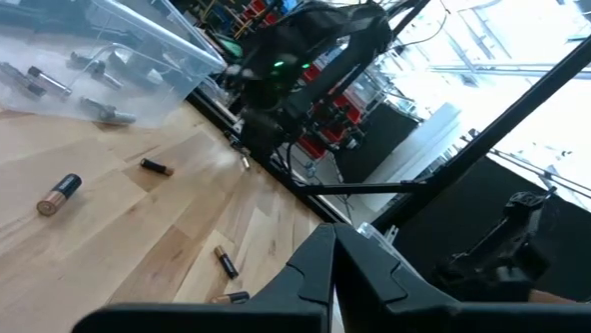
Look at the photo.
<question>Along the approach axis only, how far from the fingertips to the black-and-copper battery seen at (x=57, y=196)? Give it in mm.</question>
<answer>That'd be 152 mm.</answer>
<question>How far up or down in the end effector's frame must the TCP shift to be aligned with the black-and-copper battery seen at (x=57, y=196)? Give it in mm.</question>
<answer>It's 48 mm down in the gripper's frame.</answer>
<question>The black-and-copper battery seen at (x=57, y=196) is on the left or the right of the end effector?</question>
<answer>The answer is left.</answer>
